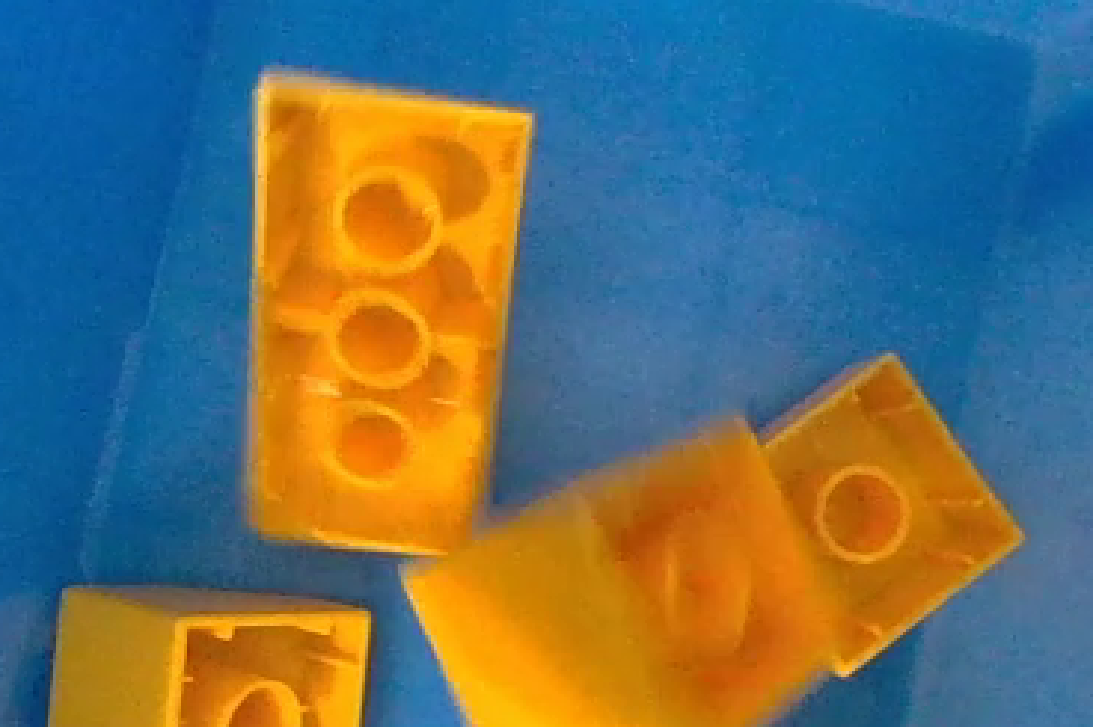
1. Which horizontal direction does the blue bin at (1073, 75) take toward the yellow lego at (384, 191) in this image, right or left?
left
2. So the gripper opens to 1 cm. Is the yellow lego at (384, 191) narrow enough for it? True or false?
False
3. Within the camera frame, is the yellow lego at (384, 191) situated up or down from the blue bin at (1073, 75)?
down
